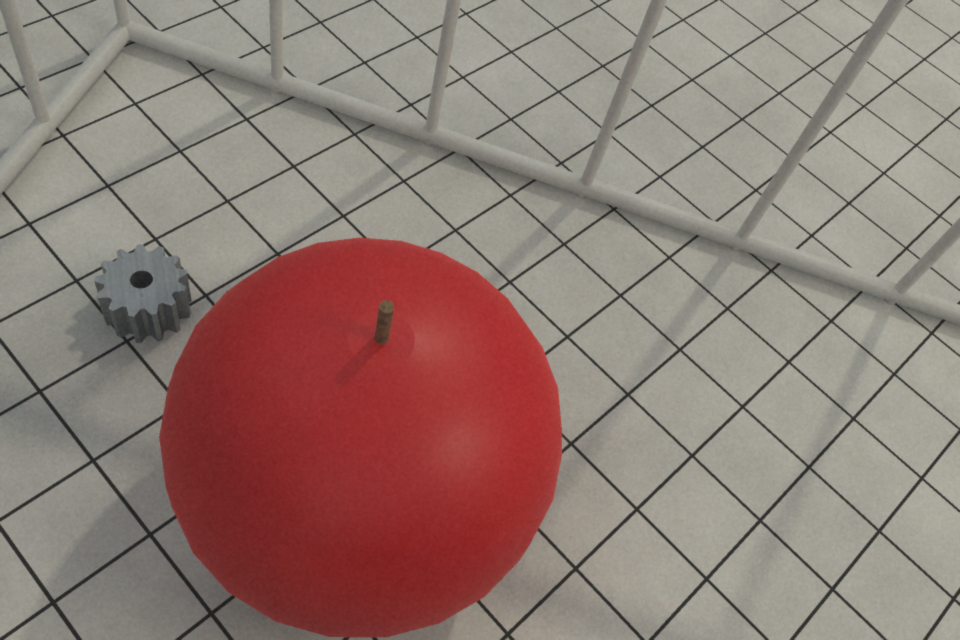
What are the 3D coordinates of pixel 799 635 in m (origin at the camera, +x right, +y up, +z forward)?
(0.078, -0.077, 0.221)

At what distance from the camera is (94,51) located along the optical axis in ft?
0.910

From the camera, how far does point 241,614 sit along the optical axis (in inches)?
7.94

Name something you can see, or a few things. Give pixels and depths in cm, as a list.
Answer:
- gear (143,293): 22.7 cm

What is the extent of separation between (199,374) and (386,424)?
37 millimetres

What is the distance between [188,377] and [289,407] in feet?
0.082

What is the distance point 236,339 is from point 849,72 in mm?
164

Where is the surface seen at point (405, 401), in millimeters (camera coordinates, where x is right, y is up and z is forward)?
(-13, -14, 154)

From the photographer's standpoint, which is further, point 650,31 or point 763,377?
point 763,377

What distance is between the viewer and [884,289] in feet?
0.921

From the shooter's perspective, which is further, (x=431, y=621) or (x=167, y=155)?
(x=167, y=155)

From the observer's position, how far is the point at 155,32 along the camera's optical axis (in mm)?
286

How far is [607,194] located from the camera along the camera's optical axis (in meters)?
0.283

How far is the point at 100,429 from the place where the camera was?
0.219 metres

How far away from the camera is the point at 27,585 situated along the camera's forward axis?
197 millimetres

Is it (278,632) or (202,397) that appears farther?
(278,632)

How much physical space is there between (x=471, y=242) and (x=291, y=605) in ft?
0.444

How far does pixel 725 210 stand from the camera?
0.296m
